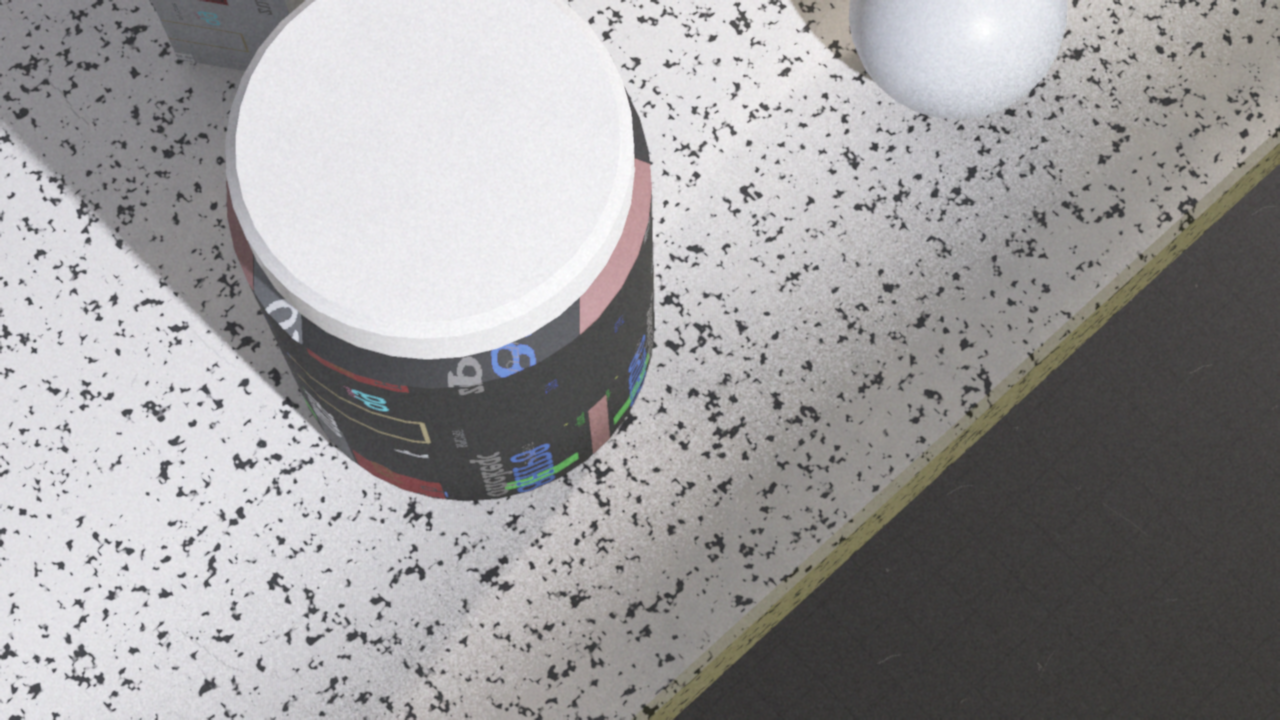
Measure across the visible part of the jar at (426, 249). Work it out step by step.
Physical size: about 7.0 cm
Edges: (236, 253), (652, 245)
Size in the image = sqrt((652 - 236)^2 + (253 - 245)^2) = 416 px
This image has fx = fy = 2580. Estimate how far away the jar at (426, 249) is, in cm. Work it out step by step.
Distance = focal length * physical size / size in the image = 2580 * 7.0 / 416 = 43.4 cm
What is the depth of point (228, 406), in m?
0.509
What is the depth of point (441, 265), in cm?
40.9
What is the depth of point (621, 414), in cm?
49.5
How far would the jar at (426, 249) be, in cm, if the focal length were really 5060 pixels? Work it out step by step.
Distance = focal length * physical size / size in the image = 5060 * 7.0 / 416 = 85.1 cm
